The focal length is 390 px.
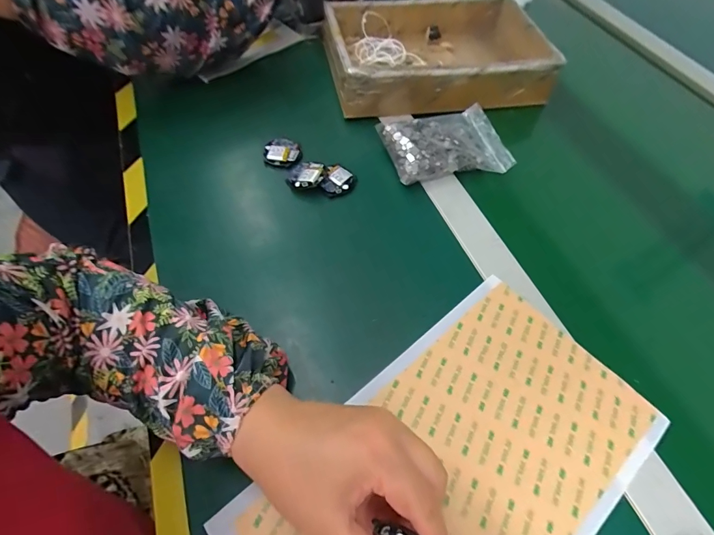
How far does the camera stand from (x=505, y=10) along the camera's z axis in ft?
1.918

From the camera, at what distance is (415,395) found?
0.303 meters

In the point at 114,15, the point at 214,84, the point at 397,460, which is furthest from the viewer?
the point at 214,84

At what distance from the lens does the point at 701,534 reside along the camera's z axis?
0.832 ft

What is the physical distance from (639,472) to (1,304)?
420 millimetres

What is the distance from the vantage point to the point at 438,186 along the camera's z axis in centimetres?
42.8

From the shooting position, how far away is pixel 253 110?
0.614 metres

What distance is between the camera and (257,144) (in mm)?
670

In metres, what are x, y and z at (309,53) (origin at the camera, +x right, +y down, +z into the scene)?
(-0.072, -0.327, 0.590)

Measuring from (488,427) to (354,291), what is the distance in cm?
26.3

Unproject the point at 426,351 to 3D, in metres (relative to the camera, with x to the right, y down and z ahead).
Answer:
(0.058, 0.070, 0.321)

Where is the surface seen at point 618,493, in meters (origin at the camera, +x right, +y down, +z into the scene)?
(0.181, 0.157, 0.268)

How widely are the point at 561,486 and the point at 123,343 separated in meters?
0.313

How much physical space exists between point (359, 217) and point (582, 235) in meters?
0.320

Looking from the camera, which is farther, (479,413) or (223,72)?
(223,72)

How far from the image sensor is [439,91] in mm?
478

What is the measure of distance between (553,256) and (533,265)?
0.029 meters

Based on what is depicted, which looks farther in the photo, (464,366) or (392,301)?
(392,301)

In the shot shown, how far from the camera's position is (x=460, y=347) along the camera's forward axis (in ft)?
1.063

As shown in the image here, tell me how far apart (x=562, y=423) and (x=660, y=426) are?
0.074m

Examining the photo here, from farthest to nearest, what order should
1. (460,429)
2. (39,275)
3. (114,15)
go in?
1. (114,15)
2. (460,429)
3. (39,275)

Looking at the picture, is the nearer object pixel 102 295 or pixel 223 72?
pixel 102 295

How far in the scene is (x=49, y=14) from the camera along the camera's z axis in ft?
1.347
